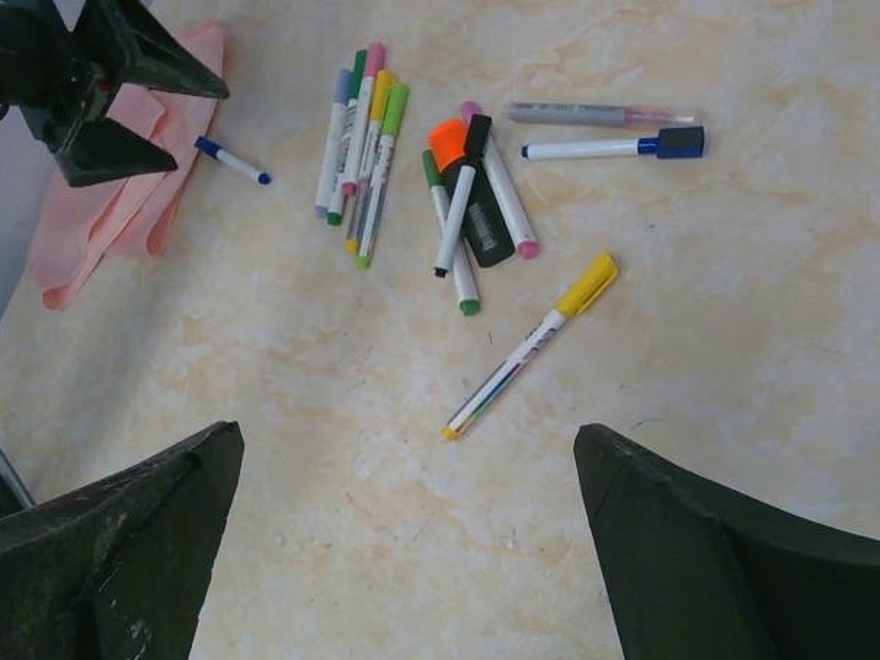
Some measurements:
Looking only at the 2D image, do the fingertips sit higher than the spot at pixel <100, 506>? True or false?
True.

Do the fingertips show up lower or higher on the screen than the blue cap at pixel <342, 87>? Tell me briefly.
In the photo, the fingertips appear lower than the blue cap at pixel <342, 87>.

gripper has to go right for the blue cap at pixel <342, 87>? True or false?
false

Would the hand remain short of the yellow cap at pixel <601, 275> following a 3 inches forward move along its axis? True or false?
true

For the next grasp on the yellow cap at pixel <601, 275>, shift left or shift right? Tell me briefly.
Right, as far as I can tell.

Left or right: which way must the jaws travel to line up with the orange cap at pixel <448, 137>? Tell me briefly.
Right, that's it.

